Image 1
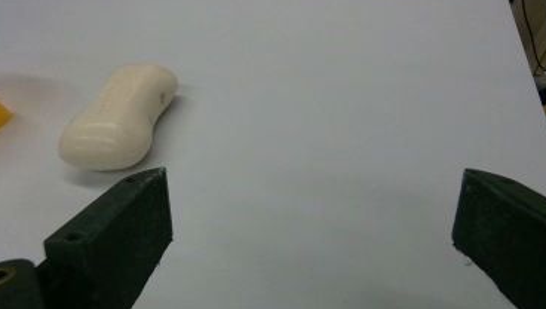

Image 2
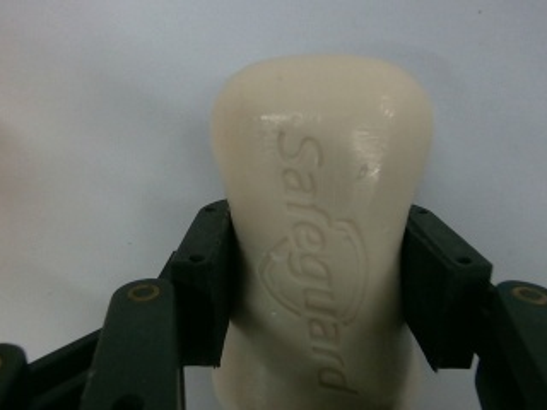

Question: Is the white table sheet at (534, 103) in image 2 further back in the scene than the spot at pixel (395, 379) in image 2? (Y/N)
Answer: Y

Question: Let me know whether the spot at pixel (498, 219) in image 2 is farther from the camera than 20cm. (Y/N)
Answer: N

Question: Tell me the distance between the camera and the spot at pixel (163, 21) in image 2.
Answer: Approximately 10.1cm.

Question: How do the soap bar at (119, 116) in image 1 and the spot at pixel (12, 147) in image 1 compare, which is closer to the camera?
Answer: The soap bar at (119, 116) in image 1 sits closer.

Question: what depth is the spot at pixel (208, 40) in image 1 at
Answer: It's 31.8cm away.

